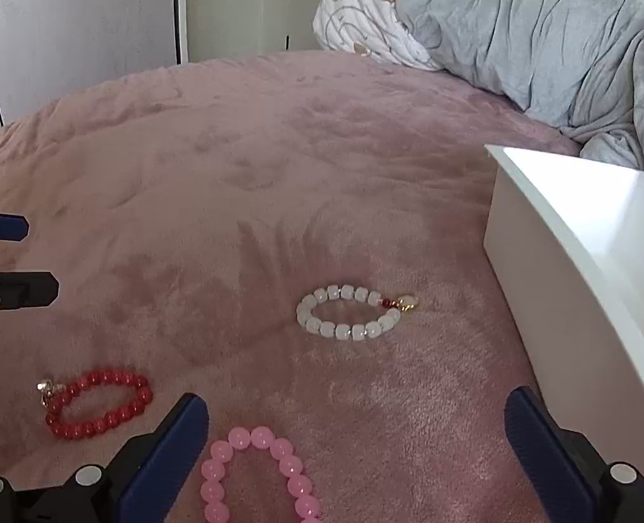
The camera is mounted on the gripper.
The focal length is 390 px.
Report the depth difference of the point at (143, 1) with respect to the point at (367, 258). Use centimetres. 100.1 centimeters
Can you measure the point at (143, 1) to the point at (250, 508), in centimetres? 191.0 centimeters
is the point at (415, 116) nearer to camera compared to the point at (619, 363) nope
